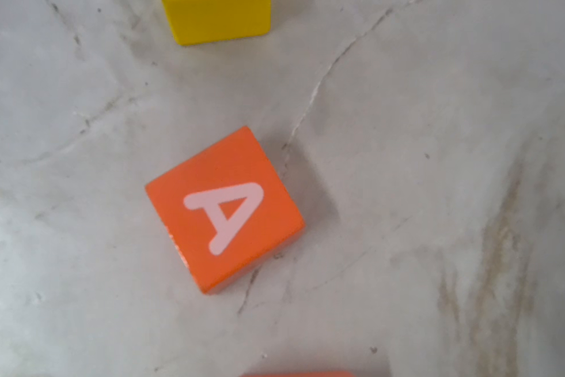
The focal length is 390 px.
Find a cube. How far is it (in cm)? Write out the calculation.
Pixel: (228, 212)
Edges: (173, 242), (279, 179)
Span in the image = √((279 − 173)² + (242 − 179)²) = 123 px
True span ≈ 2.9 cm
Depth = focal length × true span ÷ span in the image = 390 × 2.9 ÷ 123 = 9.2 cm
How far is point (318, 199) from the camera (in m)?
0.111
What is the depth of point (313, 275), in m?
0.107
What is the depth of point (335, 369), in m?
0.103
